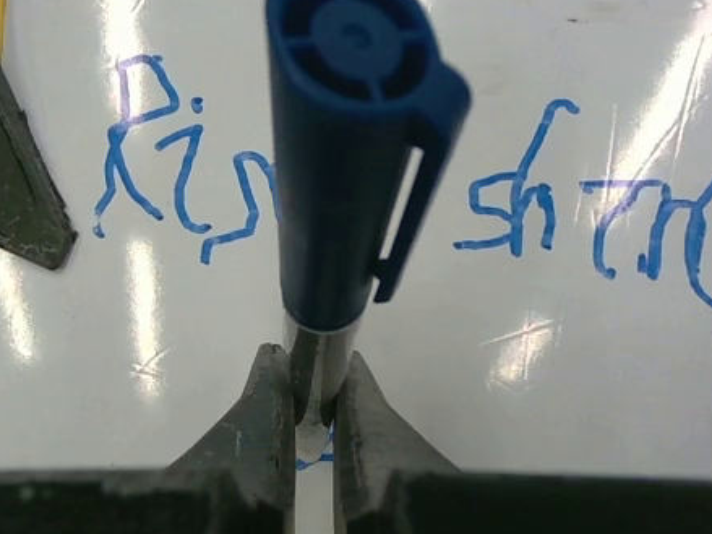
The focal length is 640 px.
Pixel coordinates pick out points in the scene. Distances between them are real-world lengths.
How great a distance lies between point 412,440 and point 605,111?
0.131 meters

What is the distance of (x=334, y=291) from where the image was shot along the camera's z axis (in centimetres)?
7.1

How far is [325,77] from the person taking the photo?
0.046 metres

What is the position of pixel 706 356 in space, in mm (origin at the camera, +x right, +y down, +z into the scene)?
(100, 26, 184)

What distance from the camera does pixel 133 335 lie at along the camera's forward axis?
0.189 meters

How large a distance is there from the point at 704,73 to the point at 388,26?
16.8 cm

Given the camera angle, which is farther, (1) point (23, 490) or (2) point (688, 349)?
(2) point (688, 349)

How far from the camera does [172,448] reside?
0.620 ft

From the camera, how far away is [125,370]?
0.189 meters

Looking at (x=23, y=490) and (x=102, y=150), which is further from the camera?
(x=102, y=150)

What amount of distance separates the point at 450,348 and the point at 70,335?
0.115 metres

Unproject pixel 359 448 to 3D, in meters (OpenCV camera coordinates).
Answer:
(0.000, 0.025, 0.088)

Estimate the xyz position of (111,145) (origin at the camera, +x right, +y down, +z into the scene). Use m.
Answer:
(-0.073, -0.036, 0.188)

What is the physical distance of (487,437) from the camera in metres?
0.188

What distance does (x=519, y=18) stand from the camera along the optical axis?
0.183 meters

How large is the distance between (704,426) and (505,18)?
5.10 inches

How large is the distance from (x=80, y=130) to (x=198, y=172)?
0.126 ft

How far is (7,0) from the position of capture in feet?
0.614

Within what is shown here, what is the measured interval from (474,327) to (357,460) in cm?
10.8

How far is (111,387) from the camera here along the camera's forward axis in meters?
0.189

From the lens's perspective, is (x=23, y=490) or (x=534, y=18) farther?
(x=534, y=18)
